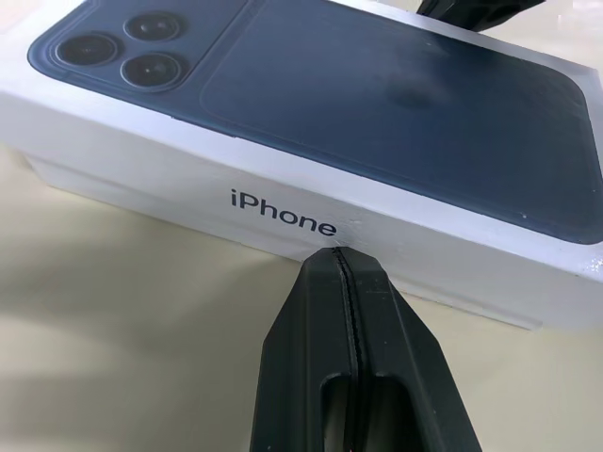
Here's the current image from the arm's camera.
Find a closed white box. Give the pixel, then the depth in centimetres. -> (170, 184), 9 cm
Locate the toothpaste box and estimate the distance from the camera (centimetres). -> I can't spot any toothpaste box.
